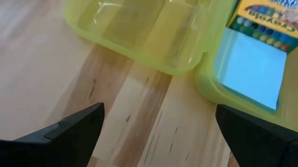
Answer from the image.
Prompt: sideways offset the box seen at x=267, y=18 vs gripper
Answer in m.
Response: 0.122 m to the right

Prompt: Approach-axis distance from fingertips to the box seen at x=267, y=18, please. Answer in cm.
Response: 8.7 cm

